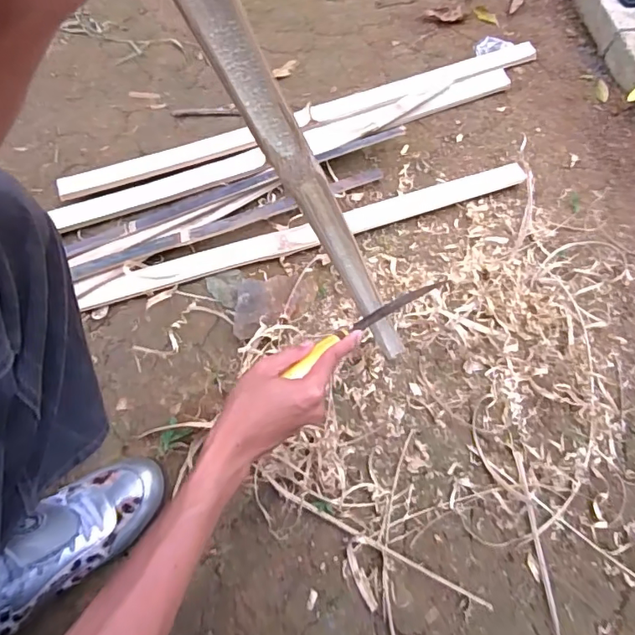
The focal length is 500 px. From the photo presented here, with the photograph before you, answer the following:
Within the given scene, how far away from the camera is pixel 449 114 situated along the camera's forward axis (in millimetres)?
866

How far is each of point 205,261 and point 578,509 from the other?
589mm

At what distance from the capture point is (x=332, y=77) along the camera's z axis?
0.917 m

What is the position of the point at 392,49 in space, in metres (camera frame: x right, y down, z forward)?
(0.153, -0.549, 0.943)

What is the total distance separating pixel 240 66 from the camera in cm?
25.2

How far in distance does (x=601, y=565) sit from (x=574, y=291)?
1.085ft

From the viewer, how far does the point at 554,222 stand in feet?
2.466

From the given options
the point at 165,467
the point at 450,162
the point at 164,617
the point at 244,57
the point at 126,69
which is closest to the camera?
the point at 244,57

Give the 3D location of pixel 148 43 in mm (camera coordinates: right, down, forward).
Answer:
(-335, -552, 971)

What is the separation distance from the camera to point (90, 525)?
60.0 cm

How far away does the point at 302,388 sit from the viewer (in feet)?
1.552

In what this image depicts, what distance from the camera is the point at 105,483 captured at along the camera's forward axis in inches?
24.70

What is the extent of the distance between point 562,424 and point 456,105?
22.86 inches

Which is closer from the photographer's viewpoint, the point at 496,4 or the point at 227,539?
the point at 227,539

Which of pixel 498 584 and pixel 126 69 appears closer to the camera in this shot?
pixel 498 584

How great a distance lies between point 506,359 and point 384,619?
0.325 metres

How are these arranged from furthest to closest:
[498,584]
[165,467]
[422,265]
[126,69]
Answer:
[126,69] > [422,265] > [165,467] > [498,584]

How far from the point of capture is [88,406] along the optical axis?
555mm

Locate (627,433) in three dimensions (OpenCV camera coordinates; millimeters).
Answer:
(401, 146, 634)

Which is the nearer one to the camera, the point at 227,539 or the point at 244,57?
the point at 244,57

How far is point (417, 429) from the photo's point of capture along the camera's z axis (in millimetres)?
646

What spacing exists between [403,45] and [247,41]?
847 millimetres

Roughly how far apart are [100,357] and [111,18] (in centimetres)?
74.6
